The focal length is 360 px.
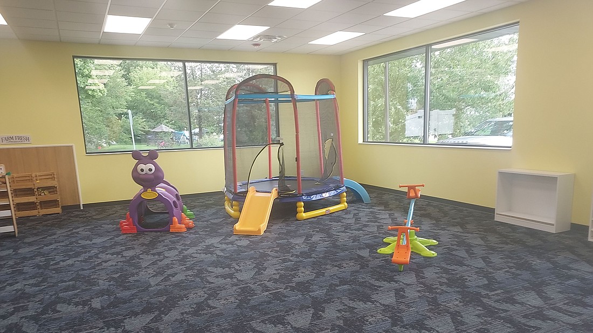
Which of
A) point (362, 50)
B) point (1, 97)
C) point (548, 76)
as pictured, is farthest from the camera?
point (362, 50)

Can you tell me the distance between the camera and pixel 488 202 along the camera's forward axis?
5270 millimetres

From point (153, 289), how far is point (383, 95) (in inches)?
224

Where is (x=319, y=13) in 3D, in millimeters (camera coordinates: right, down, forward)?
(307, -2056, 4824)

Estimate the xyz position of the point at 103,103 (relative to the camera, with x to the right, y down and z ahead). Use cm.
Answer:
(-347, -114, 648)

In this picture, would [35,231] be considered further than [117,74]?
No

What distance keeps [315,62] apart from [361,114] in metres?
1.54

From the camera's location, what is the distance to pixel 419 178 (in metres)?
6.40

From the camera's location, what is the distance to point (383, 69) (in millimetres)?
7195

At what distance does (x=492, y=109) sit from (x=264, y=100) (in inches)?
137

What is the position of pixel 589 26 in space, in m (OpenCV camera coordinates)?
(3.29, -1.57, 4.04)

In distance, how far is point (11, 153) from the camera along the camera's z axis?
597 centimetres

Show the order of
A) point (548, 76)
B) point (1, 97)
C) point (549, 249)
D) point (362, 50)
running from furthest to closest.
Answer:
point (362, 50)
point (1, 97)
point (548, 76)
point (549, 249)

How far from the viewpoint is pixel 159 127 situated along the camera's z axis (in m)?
6.91

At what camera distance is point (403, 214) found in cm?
535

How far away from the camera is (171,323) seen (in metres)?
2.58

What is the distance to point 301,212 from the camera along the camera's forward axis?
5.26 meters

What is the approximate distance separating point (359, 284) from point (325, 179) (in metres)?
3.13

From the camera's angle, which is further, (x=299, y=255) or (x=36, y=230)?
(x=36, y=230)

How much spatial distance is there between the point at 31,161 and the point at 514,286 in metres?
7.08

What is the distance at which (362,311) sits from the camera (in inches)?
104

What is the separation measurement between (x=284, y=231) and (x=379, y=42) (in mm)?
4225

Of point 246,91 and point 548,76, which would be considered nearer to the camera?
point 548,76
